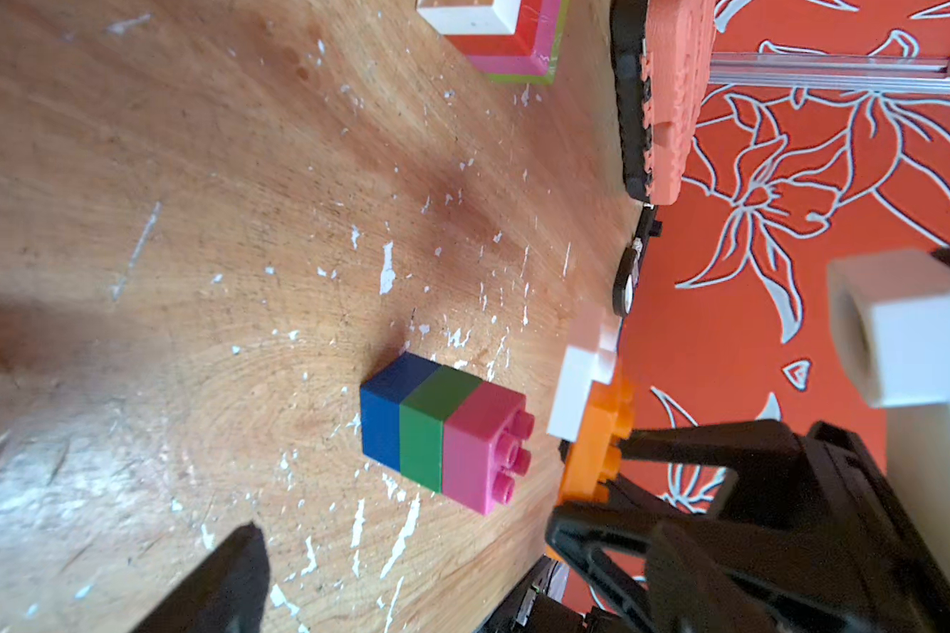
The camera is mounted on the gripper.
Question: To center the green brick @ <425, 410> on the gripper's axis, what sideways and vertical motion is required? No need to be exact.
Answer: left: 1 cm, down: 3 cm

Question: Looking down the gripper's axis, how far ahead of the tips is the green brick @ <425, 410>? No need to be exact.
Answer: ~7 cm

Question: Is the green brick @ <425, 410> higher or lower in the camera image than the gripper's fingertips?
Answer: higher

